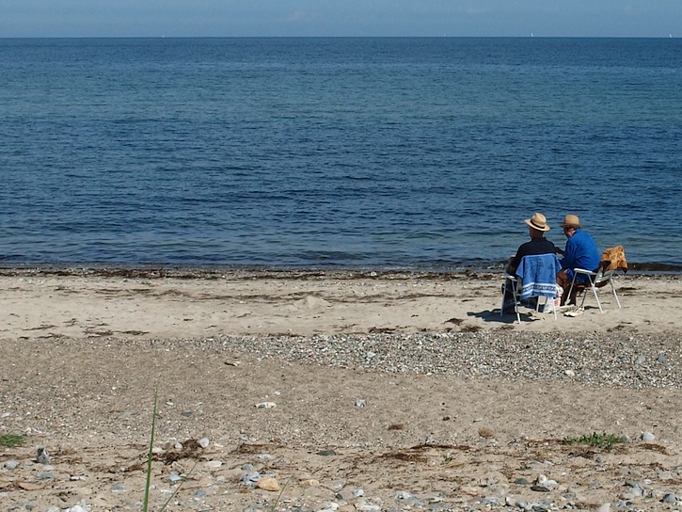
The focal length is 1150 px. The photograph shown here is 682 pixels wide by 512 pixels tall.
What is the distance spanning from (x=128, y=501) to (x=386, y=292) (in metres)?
11.4

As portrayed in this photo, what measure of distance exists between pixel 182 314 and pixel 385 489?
375 inches

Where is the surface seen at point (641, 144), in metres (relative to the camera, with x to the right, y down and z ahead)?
(11.25, -4.19, 42.72)

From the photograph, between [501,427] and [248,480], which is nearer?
[248,480]

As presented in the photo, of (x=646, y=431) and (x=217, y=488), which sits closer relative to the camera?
(x=217, y=488)

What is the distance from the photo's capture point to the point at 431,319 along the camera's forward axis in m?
15.9

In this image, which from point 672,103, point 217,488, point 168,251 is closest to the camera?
point 217,488

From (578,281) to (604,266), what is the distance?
0.44 metres

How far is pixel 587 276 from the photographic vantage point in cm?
1497

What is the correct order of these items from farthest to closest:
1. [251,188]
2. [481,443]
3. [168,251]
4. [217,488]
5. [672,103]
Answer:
[672,103] → [251,188] → [168,251] → [481,443] → [217,488]

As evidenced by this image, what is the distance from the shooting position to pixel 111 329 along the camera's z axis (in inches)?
615

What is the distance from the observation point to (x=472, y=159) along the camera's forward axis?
38147mm

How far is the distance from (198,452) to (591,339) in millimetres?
6735

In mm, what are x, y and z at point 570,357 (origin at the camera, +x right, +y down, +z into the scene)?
(2577, 1132, 12709)

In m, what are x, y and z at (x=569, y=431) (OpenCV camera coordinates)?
(1.91, 1.47, 9.44)

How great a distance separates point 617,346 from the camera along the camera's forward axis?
521 inches

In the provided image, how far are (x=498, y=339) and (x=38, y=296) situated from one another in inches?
305

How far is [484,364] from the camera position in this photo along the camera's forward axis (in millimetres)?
12494

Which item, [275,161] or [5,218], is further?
[275,161]

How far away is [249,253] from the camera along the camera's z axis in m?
23.2

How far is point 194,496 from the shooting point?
7.44 m

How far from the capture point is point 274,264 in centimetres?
2228

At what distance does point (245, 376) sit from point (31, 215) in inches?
695
